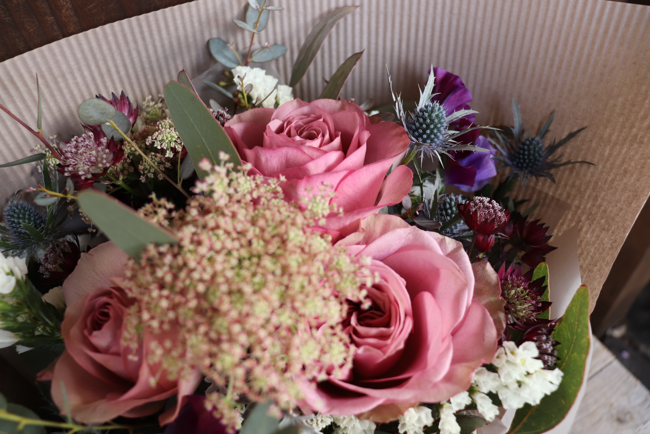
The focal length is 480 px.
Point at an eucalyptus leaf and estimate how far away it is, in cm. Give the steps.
Location: (123, 223)
Endpoints: (78, 197), (175, 242)
Apparent size = √((175 − 78)² + (242 − 197)²) = 107 px
Physical size ≈ 3.7 cm
Distance from the camera = focal length × physical size ÷ apparent size = 480 × 3.7 ÷ 107 = 16.6 cm
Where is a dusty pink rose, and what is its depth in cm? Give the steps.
Location: (412, 324)
Endpoints: (375, 420), (443, 236)
Apparent size = √((443 − 375)² + (420 − 236)²) = 196 px
Physical size ≈ 7.8 cm
Distance from the camera = focal length × physical size ÷ apparent size = 480 × 7.8 ÷ 196 = 19.1 cm
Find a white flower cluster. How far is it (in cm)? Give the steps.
Location: (516, 378)
Endpoints: (476, 388), (559, 369)
Apparent size = √((559 − 476)² + (388 − 369)²) = 85 px
Physical size ≈ 3.6 cm
Distance from the camera = focal length × physical size ÷ apparent size = 480 × 3.6 ÷ 85 = 20.3 cm
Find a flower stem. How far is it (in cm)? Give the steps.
Location: (148, 159)
Endpoints: (109, 121), (189, 198)
Apparent size = √((189 − 109)² + (198 − 121)²) = 111 px
Physical size ≈ 5.2 cm
Distance from the camera = focal length × physical size ÷ apparent size = 480 × 5.2 ÷ 111 = 22.5 cm
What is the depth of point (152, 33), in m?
0.273
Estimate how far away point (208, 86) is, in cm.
31.3
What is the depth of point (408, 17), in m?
0.312
